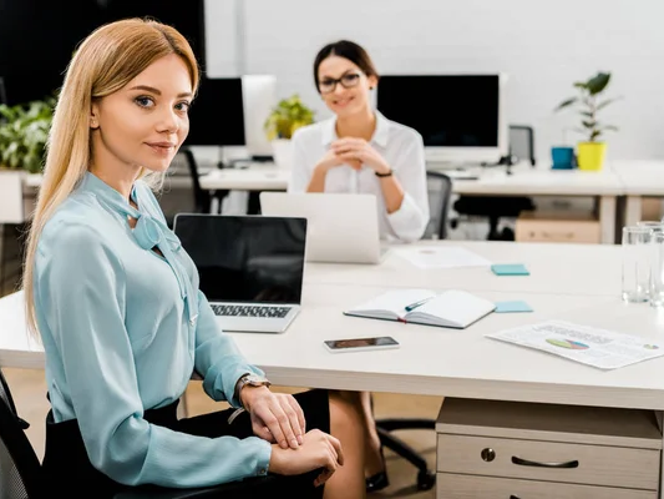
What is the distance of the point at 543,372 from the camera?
5.24 ft

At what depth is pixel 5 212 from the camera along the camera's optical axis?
456 centimetres

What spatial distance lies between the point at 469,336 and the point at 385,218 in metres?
1.14

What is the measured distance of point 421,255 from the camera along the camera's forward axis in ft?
8.61

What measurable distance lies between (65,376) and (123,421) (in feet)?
0.39

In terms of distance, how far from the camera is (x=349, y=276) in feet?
7.79

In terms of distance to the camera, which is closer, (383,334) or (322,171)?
(383,334)

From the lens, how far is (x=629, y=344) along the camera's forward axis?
1740mm

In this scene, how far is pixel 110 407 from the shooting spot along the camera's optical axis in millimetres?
1260

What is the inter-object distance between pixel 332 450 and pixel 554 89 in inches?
193

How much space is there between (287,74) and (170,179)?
1.90 metres

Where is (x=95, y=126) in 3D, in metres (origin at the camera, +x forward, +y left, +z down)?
(1.39, 0.37, -0.19)

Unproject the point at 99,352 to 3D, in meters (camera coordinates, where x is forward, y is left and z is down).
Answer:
(1.26, 0.33, 0.15)

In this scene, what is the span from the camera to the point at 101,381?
125 cm

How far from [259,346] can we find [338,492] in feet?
1.10

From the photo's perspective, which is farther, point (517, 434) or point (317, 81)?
point (317, 81)

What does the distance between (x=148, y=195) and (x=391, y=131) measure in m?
1.56

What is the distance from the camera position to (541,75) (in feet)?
19.3

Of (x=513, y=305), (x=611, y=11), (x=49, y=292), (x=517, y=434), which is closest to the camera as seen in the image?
(x=49, y=292)

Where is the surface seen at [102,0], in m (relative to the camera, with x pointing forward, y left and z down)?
(6.53, 1.69, -1.83)

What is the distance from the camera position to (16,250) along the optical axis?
19.0 feet

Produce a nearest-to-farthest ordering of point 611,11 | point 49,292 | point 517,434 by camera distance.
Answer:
point 49,292 → point 517,434 → point 611,11
